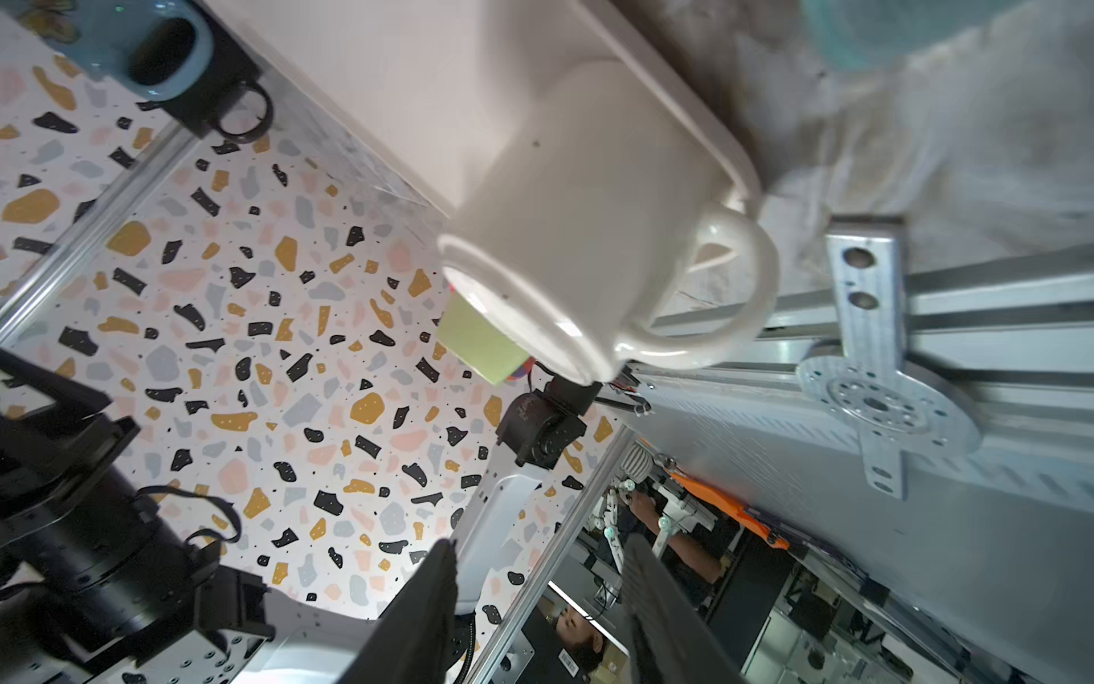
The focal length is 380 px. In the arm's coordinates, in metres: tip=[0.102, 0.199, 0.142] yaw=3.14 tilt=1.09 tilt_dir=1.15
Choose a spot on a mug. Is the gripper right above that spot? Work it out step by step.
Mug: at (571, 243)
Going straight down, the gripper lands at: (806, 147)
Error right in the image ≈ -0.039 m
Error up in the image ≈ -0.005 m
Image right, in the arm's axes = (cos(yaw), sin(yaw)) = (cos(3.14), sin(3.14)) = (-1.000, 0.002)
Image up, in the arm's axes = (-sin(yaw), cos(yaw)) = (-0.002, -1.000)
Move = error right × image right + error up × image up = -0.039 × (-1.000, 0.002) + (-0.005) × (-0.002, -1.000) = (0.039, 0.005) m
Target = tip + move = (0.102, 0.199) + (0.039, 0.005) = (0.141, 0.204) m
Distance to move = √(0.039² + 0.005²) = 0.039 m
Lined up (within 0.02 m)? 0.039 ≥ 0.02, so no
